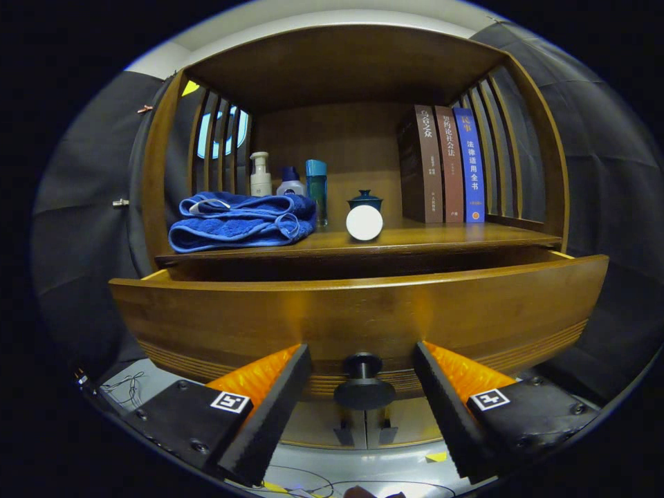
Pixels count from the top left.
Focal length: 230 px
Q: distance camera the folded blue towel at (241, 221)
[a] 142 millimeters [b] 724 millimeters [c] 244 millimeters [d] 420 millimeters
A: [c]
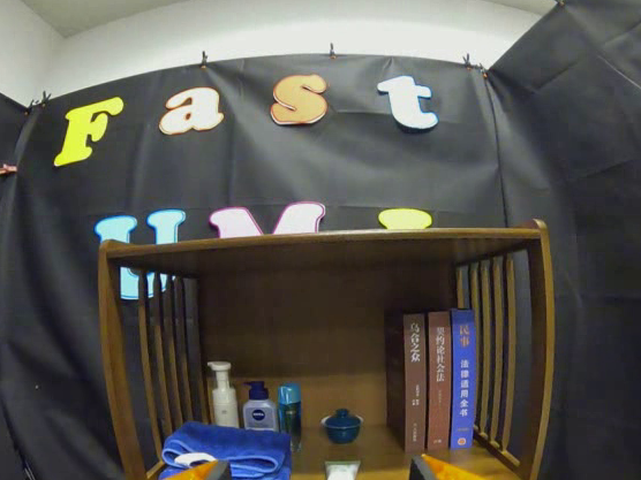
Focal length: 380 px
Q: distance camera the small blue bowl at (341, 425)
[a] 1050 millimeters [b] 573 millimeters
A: [b]
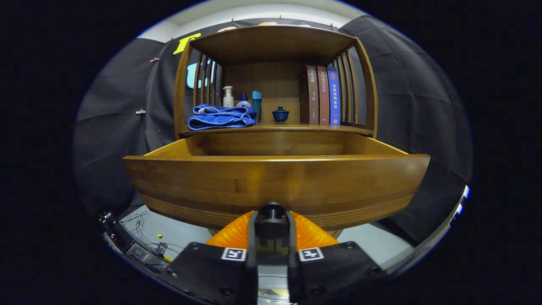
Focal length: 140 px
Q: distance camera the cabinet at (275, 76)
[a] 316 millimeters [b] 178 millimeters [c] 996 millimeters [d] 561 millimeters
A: [d]
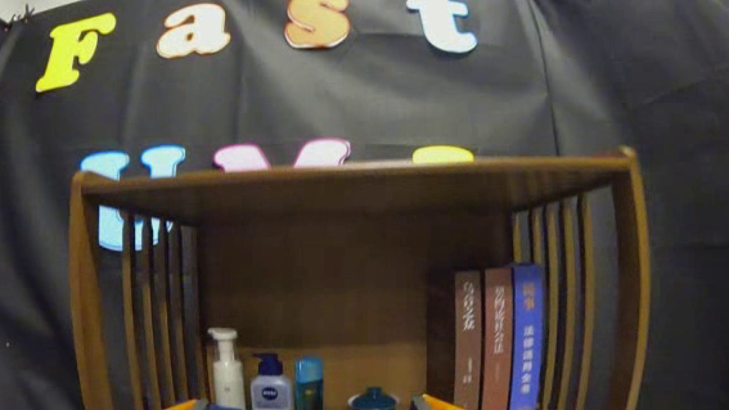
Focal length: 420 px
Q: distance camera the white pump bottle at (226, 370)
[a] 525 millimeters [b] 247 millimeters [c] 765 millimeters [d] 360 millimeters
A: [a]
